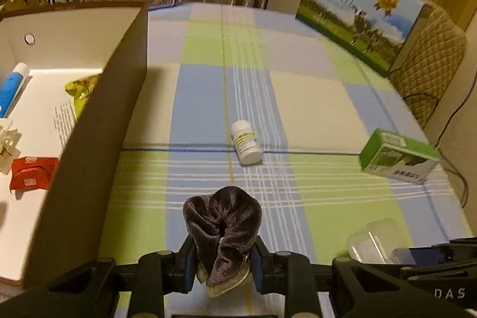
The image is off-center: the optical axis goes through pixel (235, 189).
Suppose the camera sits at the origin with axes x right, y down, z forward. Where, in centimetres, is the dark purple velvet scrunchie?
(-0.1, 2.6, 12.7)
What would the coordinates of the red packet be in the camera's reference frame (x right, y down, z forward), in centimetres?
(-19.7, -0.1, 23.1)
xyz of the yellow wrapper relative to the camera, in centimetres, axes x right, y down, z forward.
(-18.9, -11.3, 31.2)
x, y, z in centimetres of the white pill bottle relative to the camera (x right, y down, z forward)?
(2.3, -3.5, 29.8)
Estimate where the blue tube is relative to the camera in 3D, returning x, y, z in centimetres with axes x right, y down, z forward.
(-31.9, -10.8, 28.7)
